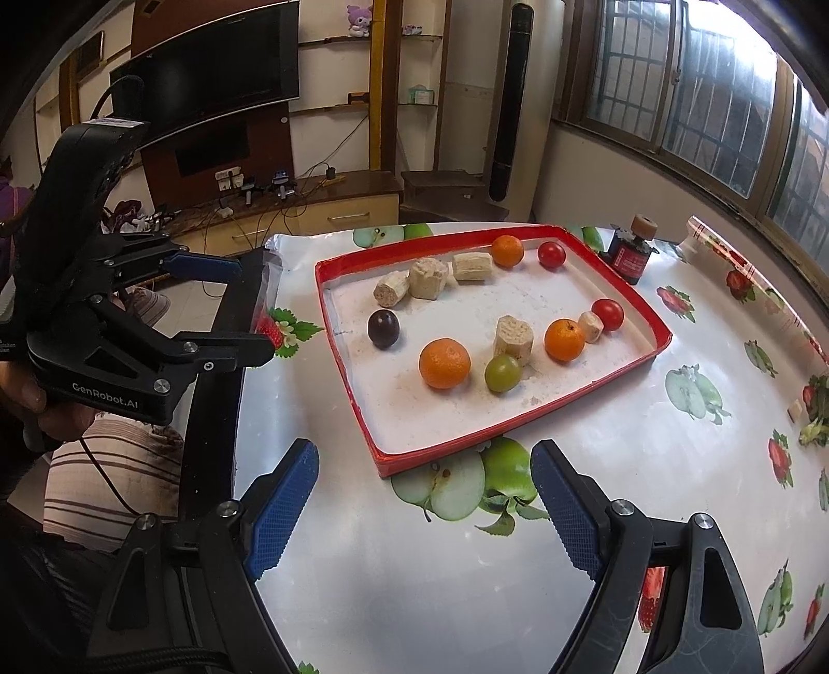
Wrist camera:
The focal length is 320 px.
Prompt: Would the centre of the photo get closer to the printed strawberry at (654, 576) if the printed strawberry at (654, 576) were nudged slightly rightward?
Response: no

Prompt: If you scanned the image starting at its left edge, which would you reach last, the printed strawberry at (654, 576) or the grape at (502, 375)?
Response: the printed strawberry

